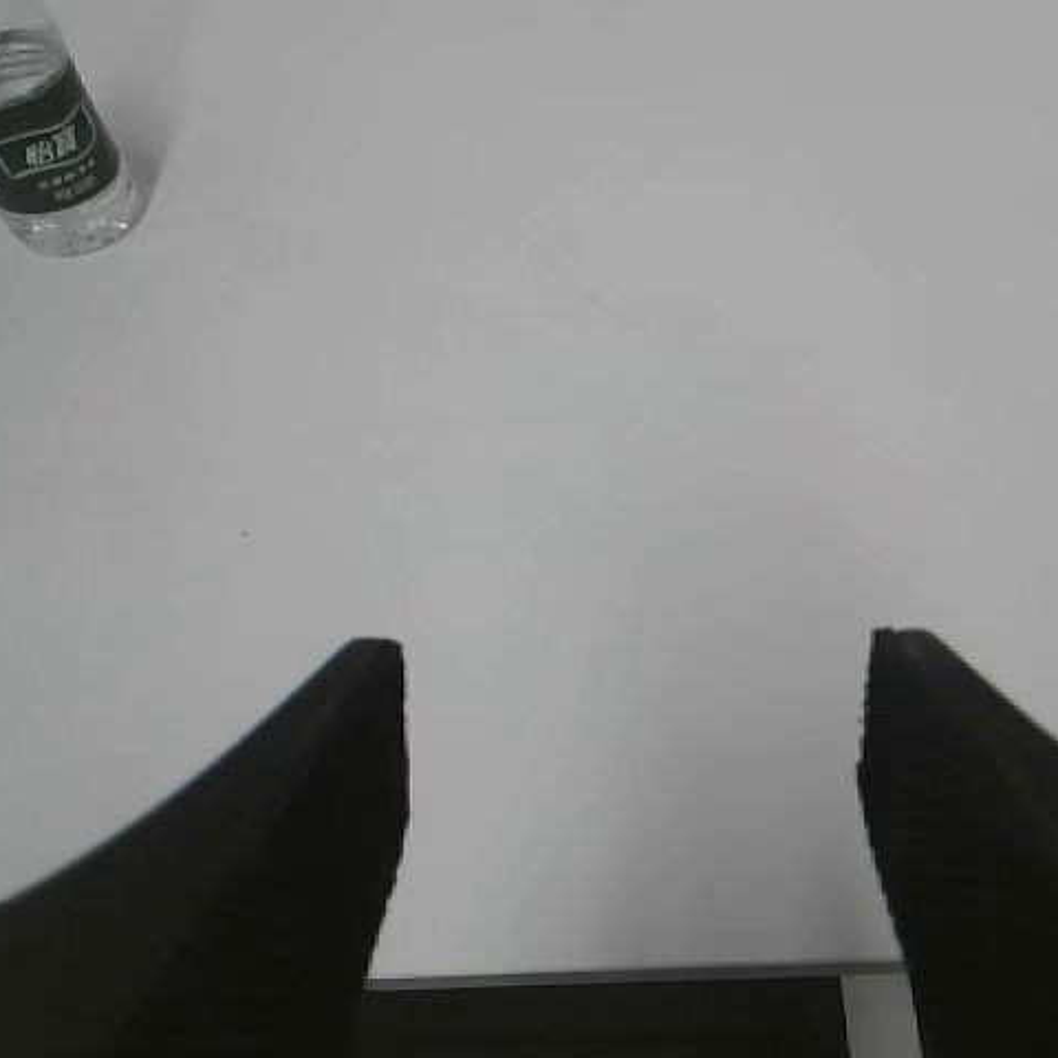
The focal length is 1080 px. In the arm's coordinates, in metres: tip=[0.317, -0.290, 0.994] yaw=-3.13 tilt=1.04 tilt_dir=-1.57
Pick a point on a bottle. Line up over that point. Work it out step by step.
Bottle: at (23, 122)
Where the gripper would land: (602, 1041)
Offset right in the picture ≈ -0.228 m
Offset up in the picture ≈ 0.316 m
Picture right, in the arm's axes = (cos(yaw), sin(yaw)) = (cos(-3.13), sin(-3.13)) = (-1.000, -0.012)
Picture up, in the arm's axes = (-sin(yaw), cos(yaw)) = (0.012, -1.000)
Move = offset right * picture right + offset up * picture up = -0.228 * (-1.000, -0.012) + 0.316 * (0.012, -1.000) = (0.232, -0.313) m
Goal = tip + move = (0.317, -0.290) + (0.232, -0.313) = (0.549, -0.603) m
Distance to move = sqrt(0.232^2 + (-0.313)^2) = 0.390 m
Lined up already (within 0.02 m)? 0.390 >= 0.02, so no
